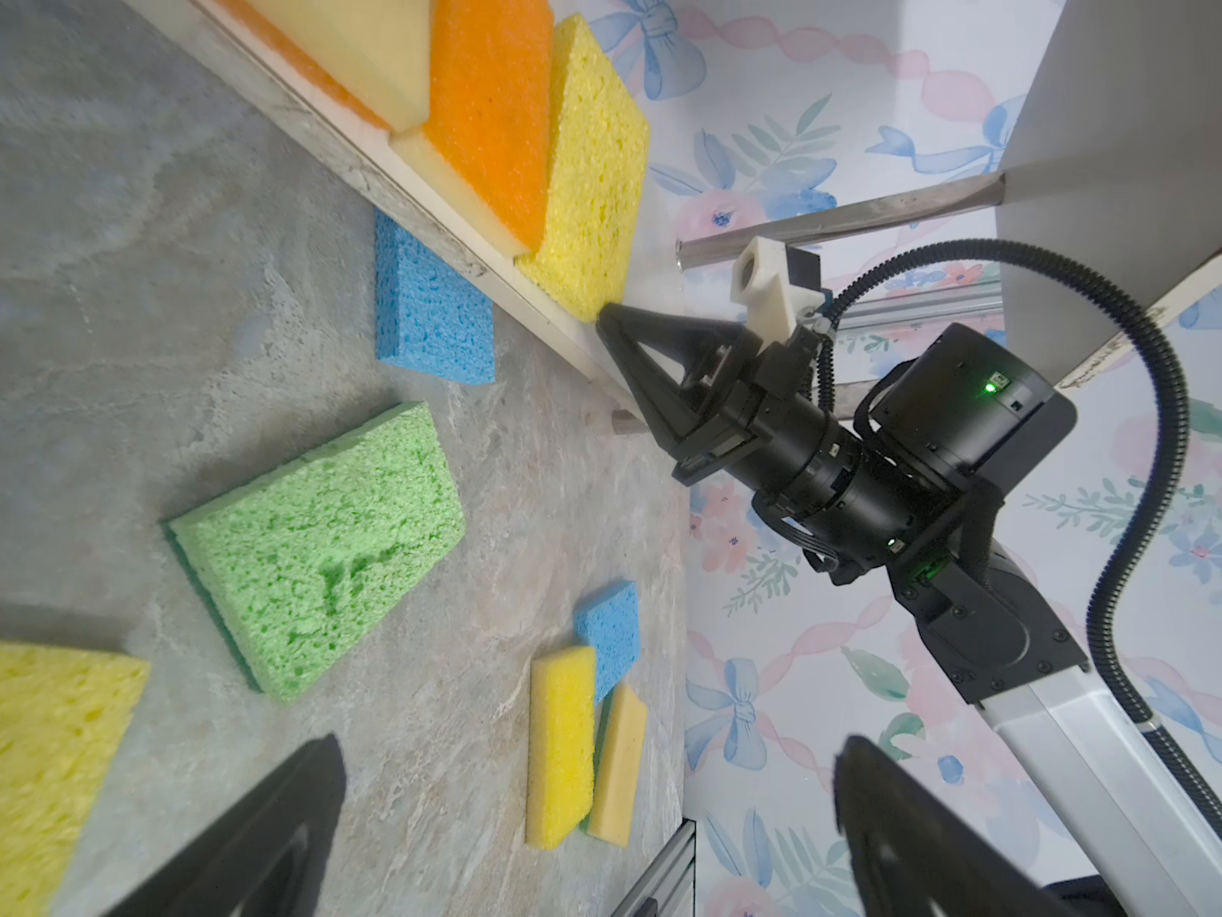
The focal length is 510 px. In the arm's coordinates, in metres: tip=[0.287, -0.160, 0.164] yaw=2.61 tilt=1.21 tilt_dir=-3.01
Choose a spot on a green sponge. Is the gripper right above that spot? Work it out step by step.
Green sponge: at (319, 539)
Spot straight below the gripper: (134, 683)
Gap right in the picture: about 0.046 m
Gap up in the picture: about 0.042 m
Picture right, in the arm's axes = (cos(yaw), sin(yaw)) = (cos(2.61), sin(2.61)) = (-0.862, 0.507)
Picture up, in the arm's axes = (-sin(yaw), cos(yaw)) = (-0.507, -0.862)
Move = gap right * picture right + gap up * picture up = 0.046 * (-0.862, 0.507) + 0.042 * (-0.507, -0.862) = (-0.061, -0.013) m
Target = tip + move = (0.287, -0.160) + (-0.061, -0.013) = (0.226, -0.173) m
Distance to move = sqrt((-0.061)^2 + (-0.013)^2) = 0.062 m
Lined up (within 0.02 m)? 0.062 >= 0.02, so no
